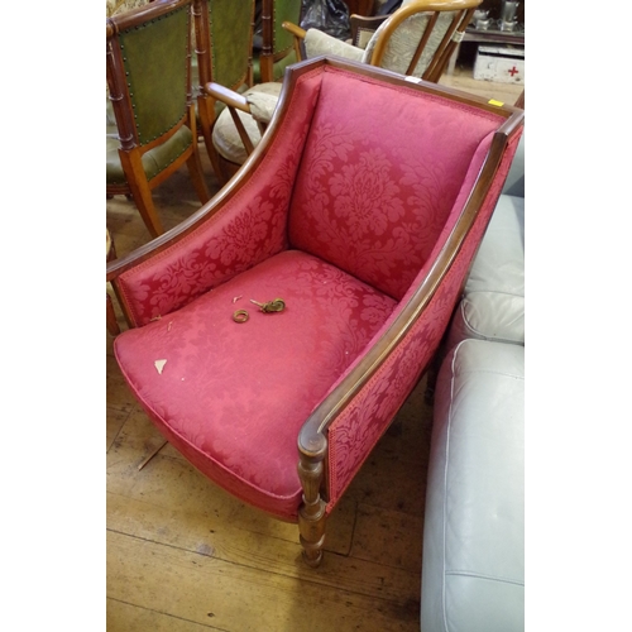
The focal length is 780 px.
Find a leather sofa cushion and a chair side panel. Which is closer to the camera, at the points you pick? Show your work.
Leather sofa cushion: at (496, 281), depth ≈ 185.3 cm
Chair side panel: at (406, 357), depth ≈ 153.6 cm
Depths: 153.6 < 185.3
Closer to the camera: chair side panel
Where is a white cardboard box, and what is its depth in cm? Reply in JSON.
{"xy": [499, 65], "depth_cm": 379.9}
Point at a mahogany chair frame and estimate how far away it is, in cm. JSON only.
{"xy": [395, 330], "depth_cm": 147.7}
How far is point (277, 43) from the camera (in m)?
2.906
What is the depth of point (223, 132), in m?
2.483
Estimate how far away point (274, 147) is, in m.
1.783
